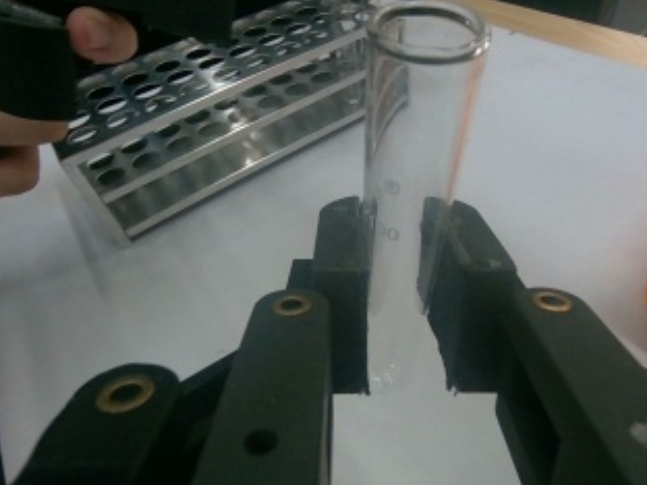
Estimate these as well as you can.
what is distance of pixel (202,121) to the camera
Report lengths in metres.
0.321 metres
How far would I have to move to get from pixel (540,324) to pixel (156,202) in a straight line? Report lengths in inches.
11.4 inches
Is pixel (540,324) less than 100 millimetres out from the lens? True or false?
true
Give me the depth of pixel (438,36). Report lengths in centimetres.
6.7 centimetres
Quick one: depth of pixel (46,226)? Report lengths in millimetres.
341 millimetres
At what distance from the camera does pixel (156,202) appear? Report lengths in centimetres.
31.3 centimetres
